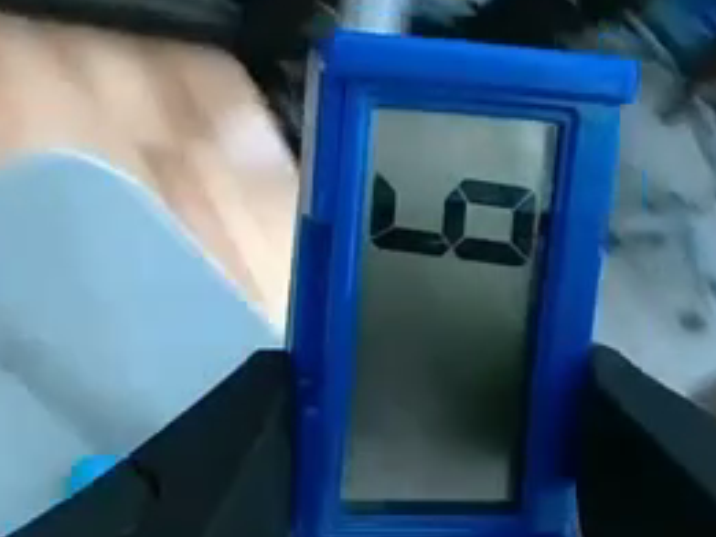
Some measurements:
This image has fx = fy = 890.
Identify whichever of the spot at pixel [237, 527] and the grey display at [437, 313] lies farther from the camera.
grey display at [437, 313]
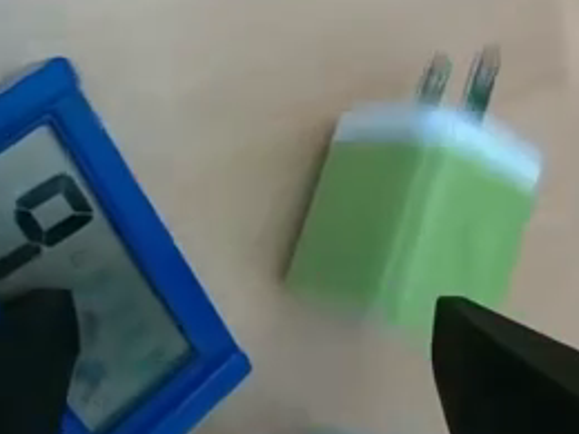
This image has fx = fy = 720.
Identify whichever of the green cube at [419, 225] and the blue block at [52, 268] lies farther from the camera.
green cube
